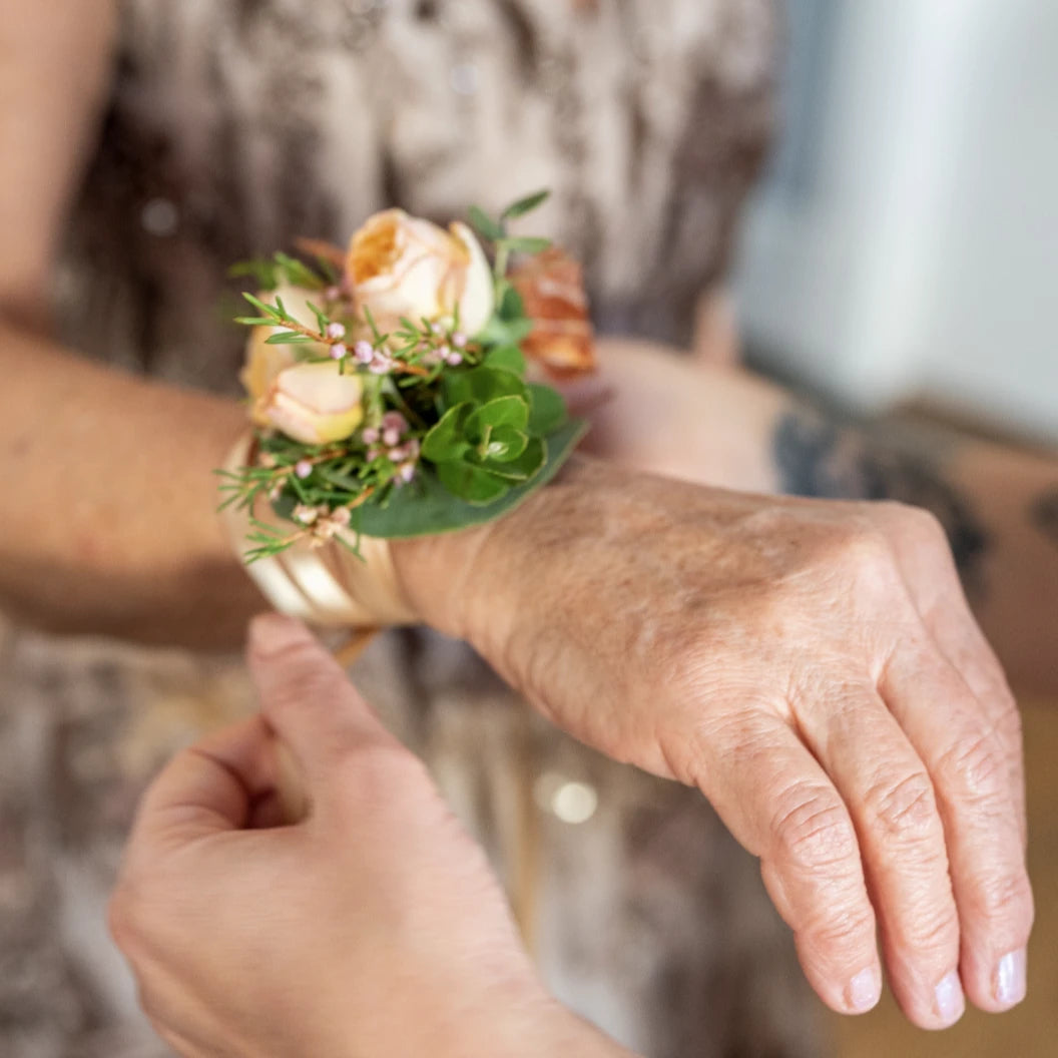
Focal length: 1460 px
Prompt: Tell me the actual length of the green eucalyptus leaf at column 454, row 510. I need it in mm. Answer in a sentence.
Response: At full length, the green eucalyptus leaf at column 454, row 510 measures close to 72mm.

Prompt: Edge to edge, how wide is the floral arrangement? I need it in mm. Answer in a sentence.
Response: To grasp the floral arrangement, the gripper must open about 101mm.

Prompt: Tell me the distance from the viewpoint to the green eucalyptus leaf at column 454, row 510. I need it in mm. Answer in a sentence.
Response: The depth at the green eucalyptus leaf at column 454, row 510 is 346mm.

